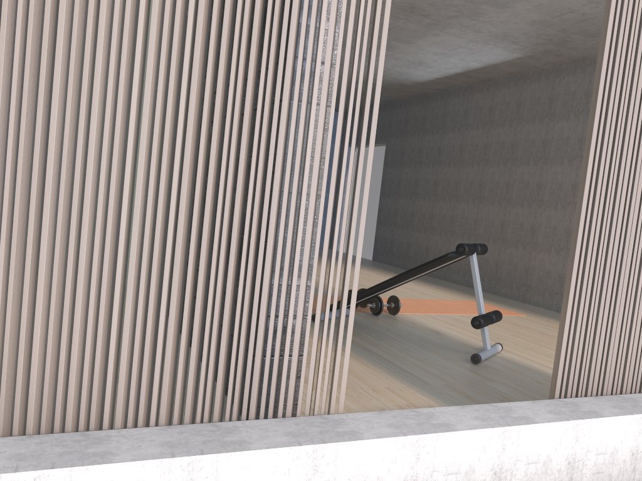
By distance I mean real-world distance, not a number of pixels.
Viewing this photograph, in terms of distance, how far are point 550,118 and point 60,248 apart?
6.17 meters

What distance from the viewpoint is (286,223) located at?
7.08ft

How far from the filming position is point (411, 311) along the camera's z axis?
514 cm

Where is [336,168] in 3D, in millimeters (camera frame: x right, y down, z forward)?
(46, -216, 1655)

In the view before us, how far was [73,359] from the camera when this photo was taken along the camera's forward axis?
4.62 ft

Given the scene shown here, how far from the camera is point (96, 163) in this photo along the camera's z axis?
1391 millimetres

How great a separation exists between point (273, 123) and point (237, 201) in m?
0.24

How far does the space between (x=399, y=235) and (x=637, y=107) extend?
689cm

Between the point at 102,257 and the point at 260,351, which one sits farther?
the point at 260,351

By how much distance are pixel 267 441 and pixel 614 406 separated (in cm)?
141

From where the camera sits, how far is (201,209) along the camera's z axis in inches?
60.6

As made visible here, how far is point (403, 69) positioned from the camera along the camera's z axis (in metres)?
7.32

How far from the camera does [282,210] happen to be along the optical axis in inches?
63.0

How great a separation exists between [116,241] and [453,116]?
723 centimetres

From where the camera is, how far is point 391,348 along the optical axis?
3685 millimetres

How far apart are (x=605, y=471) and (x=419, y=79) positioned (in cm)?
654

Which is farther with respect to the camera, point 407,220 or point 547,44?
point 407,220

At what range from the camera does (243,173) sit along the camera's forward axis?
155cm

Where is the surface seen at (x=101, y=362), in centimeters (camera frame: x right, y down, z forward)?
(-57, 32, 144)

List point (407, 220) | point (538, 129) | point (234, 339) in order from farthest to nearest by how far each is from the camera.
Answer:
point (407, 220) → point (538, 129) → point (234, 339)

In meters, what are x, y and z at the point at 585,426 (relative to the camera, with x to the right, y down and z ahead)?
(0.92, 0.65, 1.94)

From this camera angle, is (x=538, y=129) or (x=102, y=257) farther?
(x=538, y=129)

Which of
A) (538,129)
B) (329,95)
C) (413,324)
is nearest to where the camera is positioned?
(329,95)
